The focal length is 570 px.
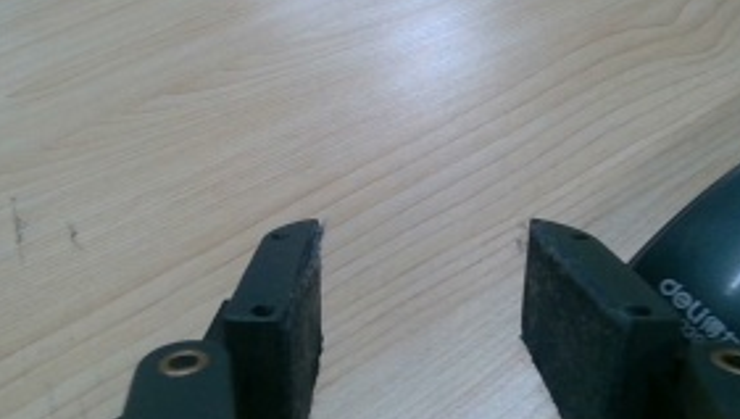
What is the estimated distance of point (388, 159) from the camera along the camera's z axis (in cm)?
24.0

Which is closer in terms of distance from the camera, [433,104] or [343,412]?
[343,412]

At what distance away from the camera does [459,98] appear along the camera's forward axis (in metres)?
0.26

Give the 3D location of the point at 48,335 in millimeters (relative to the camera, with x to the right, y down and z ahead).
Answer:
(-115, 45, 201)

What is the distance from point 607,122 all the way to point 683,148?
31 millimetres

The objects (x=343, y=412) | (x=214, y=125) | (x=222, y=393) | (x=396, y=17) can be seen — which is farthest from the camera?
(x=396, y=17)

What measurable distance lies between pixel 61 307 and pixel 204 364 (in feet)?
0.55

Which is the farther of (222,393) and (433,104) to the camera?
(433,104)

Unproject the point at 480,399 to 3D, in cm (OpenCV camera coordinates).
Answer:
(3.4, 5.8, 17.1)

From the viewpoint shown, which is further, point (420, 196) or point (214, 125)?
point (214, 125)

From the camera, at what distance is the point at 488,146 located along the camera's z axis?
23.9 centimetres

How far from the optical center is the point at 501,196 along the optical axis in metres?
0.22

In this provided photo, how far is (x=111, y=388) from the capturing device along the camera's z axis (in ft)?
0.61

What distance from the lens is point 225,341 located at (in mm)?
74

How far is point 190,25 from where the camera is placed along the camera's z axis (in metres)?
0.32

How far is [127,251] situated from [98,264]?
12 millimetres

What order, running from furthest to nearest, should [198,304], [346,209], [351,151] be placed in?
1. [351,151]
2. [346,209]
3. [198,304]

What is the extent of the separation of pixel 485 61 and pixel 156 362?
23.8 cm

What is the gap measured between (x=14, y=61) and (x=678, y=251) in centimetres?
34.0

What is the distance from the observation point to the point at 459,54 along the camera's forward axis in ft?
0.92

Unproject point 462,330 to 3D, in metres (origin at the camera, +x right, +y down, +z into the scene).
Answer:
(0.030, 0.040, 0.186)

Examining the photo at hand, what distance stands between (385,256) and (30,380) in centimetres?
13.0

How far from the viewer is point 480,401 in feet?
0.56
